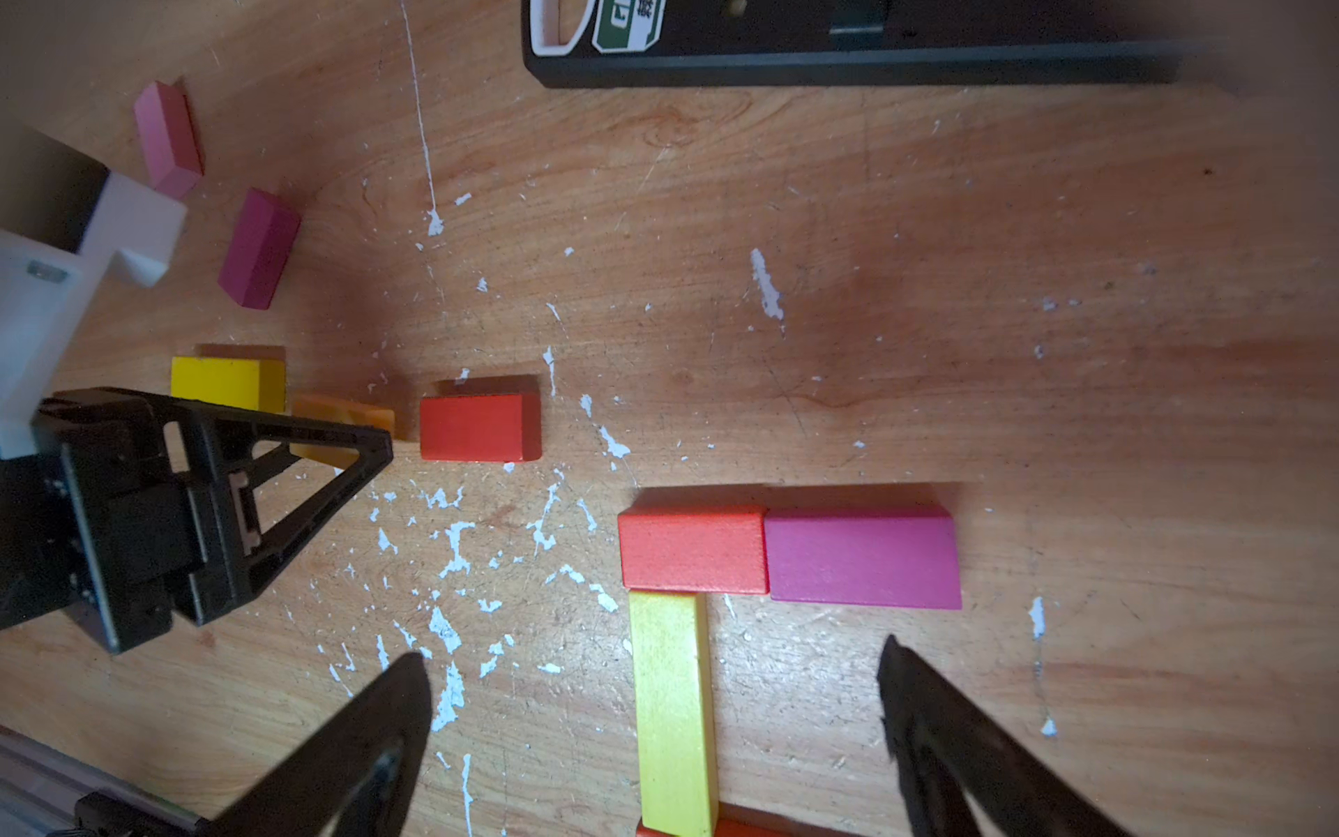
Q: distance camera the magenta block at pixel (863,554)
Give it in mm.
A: 160
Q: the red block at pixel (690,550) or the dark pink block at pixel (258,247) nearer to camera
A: red block
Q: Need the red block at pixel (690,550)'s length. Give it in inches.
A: 2.3
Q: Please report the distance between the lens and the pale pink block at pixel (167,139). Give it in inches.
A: 12.1
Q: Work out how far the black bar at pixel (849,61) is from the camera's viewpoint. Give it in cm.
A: 16.2
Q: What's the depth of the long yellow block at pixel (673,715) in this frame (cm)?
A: 18.6
